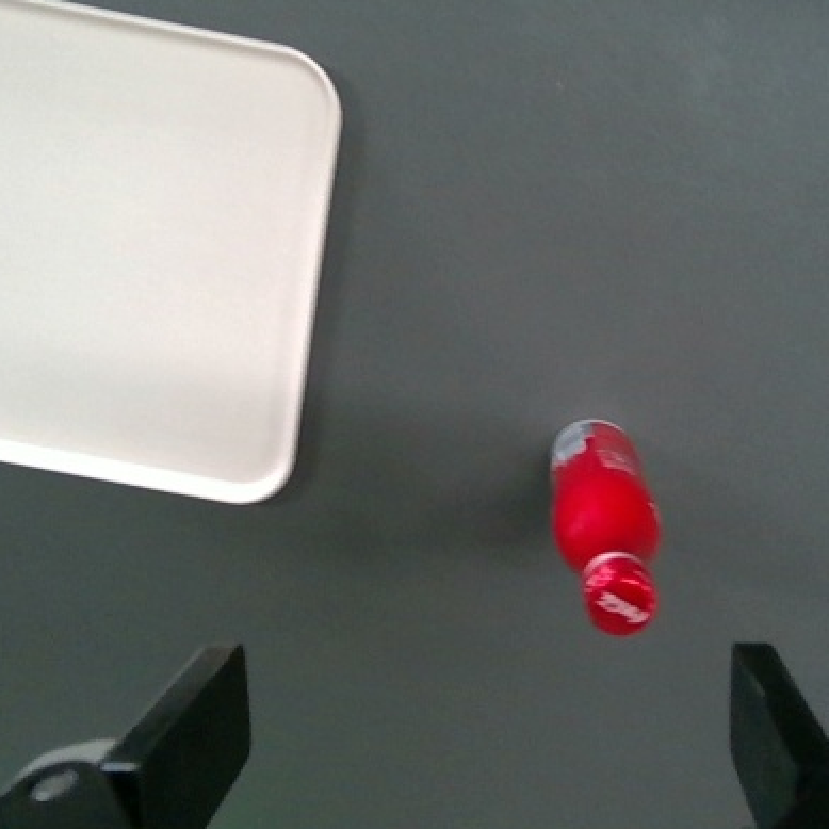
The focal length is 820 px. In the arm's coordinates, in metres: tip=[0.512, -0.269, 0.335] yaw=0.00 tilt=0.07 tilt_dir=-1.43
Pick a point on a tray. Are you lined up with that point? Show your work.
Tray: at (64, 226)
Spot straight below the gripper: (512, 353)
Error right in the picture: about -0.254 m
Error up in the picture: about 0.080 m
Picture right, in the arm's axes = (cos(yaw), sin(yaw)) = (cos(0.00), sin(0.00)) = (1.000, 0.000)
Picture up, in the arm's axes = (-sin(yaw), cos(yaw)) = (0.000, 1.000)
Move = error right * picture right + error up * picture up = -0.254 * (1.000, 0.000) + 0.080 * (0.000, 1.000) = (-0.254, 0.080) m
Goal = tip + move = (0.512, -0.269) + (-0.254, 0.080) = (0.258, -0.189) m
Distance to move = sqrt((-0.254)^2 + 0.080^2) = 0.266 m
Lined up (within 0.02 m)? 0.266 >= 0.02, so no
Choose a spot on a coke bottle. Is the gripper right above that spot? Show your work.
Coke bottle: at (606, 550)
Spot straight below the gripper: (512, 353)
Error right in the picture: about 0.041 m
Error up in the picture: about -0.059 m
Picture right, in the arm's axes = (cos(yaw), sin(yaw)) = (cos(0.00), sin(0.00)) = (1.000, 0.000)
Picture up, in the arm's axes = (-sin(yaw), cos(yaw)) = (0.000, 1.000)
Move = error right * picture right + error up * picture up = 0.041 * (1.000, 0.000) + (-0.059) * (0.000, 1.000) = (0.041, -0.059) m
Goal = tip + move = (0.512, -0.269) + (0.041, -0.059) = (0.553, -0.328) m
Distance to move = sqrt(0.041^2 + (-0.059)^2) = 0.072 m
Lined up (within 0.02 m)? 0.072 >= 0.02, so no
